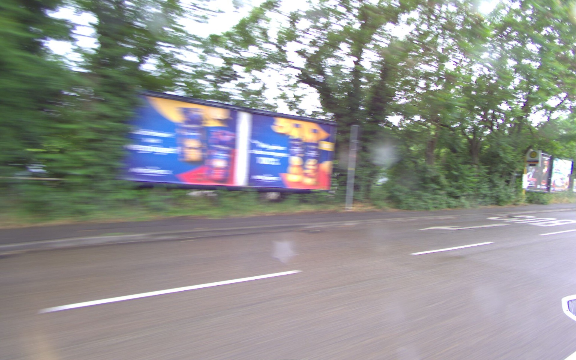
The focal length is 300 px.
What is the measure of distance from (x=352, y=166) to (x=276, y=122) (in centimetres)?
354

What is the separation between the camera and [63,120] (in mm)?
7557

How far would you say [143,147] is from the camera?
9.04 m

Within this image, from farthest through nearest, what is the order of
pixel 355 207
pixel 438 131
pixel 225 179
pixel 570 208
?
pixel 570 208
pixel 438 131
pixel 355 207
pixel 225 179

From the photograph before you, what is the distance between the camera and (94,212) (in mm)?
7596

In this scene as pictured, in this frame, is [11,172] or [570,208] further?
[570,208]

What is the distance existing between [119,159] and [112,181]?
77cm

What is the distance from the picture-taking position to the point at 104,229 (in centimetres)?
659

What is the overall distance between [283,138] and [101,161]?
5.89 metres

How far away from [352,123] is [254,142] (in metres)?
3.84

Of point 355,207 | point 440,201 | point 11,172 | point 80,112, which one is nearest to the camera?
point 11,172

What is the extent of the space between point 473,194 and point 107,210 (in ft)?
56.1

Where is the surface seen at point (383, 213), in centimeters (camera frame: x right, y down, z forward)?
(352, 114, 1112)

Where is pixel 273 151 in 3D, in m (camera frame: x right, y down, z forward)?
(-0.62, -1.11, 11.02)

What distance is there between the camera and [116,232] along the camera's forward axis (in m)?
6.44

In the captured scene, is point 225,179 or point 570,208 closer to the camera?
point 225,179

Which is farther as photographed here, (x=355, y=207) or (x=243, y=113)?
(x=355, y=207)

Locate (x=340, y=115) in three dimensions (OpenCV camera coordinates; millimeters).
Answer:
(2050, -2572, 11940)

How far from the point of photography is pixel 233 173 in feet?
34.1

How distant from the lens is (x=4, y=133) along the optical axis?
6.92 m

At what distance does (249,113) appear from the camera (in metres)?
10.6

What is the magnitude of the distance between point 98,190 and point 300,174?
21.9 ft

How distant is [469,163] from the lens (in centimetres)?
1660
